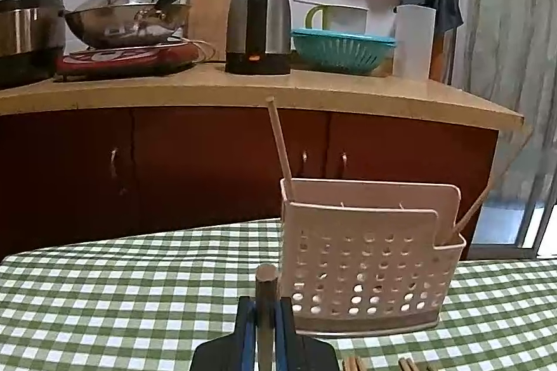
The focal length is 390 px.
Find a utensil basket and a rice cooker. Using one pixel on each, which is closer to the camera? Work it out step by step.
Utensil basket: at (368, 267), depth ≈ 34.2 cm
Rice cooker: at (13, 36), depth ≈ 69.9 cm
Depths: 34.2 < 69.9
Closer: utensil basket
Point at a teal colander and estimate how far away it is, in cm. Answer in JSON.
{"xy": [342, 49], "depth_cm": 88.0}
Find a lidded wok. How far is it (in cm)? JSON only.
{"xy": [130, 20], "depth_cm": 75.2}
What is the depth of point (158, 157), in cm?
70.7
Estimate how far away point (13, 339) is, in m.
0.331
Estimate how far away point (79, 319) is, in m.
0.375
